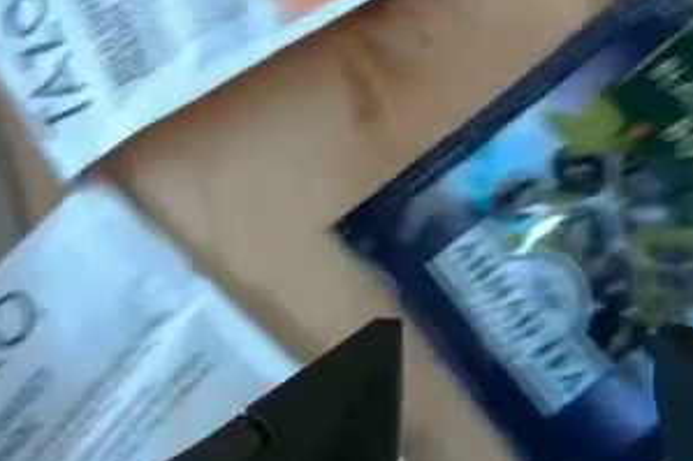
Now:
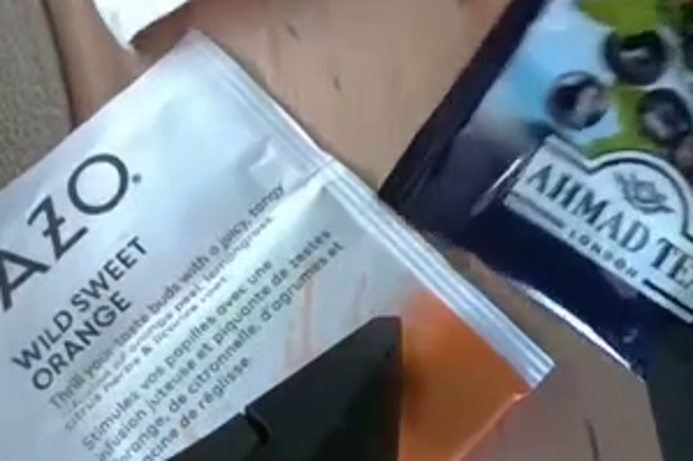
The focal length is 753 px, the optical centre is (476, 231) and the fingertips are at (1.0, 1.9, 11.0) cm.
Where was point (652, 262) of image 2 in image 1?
[536, 350]
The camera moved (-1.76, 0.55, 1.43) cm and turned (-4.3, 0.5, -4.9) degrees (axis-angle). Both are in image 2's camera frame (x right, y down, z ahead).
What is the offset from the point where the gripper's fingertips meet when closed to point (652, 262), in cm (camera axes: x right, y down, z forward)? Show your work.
Match in image 1: (536, 350)
Lens distortion: small
With the camera's turn undone = (536, 350) rotated by (4.3, -0.5, 4.9) degrees = (521, 297)
Shift in x = 521 - 652 = -131 px
Pixels from centre = 521 - 476 = 45 px
Depth = (focal length * move right - pixels from centre * move ahead) / shift = (753 * (-1.76) - 45 * 1.43) / (-131) = (-1325.28 - 64.35) / (-131) = -1389.63 / (-131) = 10.6 cm
Right of the camera = (x - centre x) * depth / focal length = (652 - 476) * 10.6 / 753 = 2.5 cm
Down from the camera = (y - centre y) * depth / focal length = (262 - 231) * 10.6 / 753 = 0.4 cm
Offset = (right, down, depth) - fingertips = (2.5, 0.4, 10.6) - (1.0, 1.9, 11.0) = (1.5, -1.5, -0.4) cm
Would closing now pinch that exact spot? maybe
